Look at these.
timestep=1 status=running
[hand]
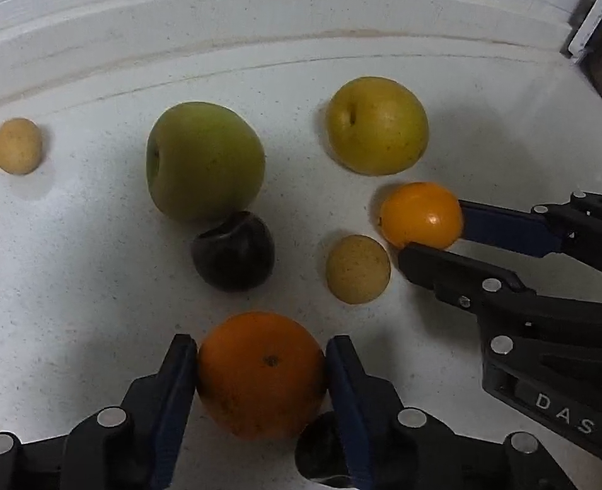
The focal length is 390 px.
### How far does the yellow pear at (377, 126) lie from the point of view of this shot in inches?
About 6.3 inches

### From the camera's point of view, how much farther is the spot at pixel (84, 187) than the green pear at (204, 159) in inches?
About 1.3 inches

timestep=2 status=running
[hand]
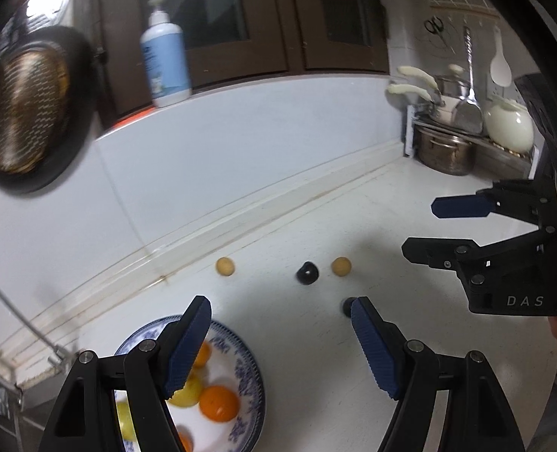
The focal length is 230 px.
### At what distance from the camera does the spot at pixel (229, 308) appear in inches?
About 11.4 inches

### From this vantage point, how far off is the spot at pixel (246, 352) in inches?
About 8.7 inches

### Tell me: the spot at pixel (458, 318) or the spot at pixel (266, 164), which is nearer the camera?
The spot at pixel (458, 318)

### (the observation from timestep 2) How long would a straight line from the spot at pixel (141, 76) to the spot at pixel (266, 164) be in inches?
About 10.6 inches

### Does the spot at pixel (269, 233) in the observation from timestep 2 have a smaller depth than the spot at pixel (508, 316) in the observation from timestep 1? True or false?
False

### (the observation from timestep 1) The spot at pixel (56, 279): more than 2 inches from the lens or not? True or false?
True

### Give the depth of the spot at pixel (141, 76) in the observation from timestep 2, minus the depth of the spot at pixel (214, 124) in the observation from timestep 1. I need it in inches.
5.2 inches

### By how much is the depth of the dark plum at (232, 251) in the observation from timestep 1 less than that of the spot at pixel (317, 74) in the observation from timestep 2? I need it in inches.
11.8 inches

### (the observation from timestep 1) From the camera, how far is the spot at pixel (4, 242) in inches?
About 5.3 inches

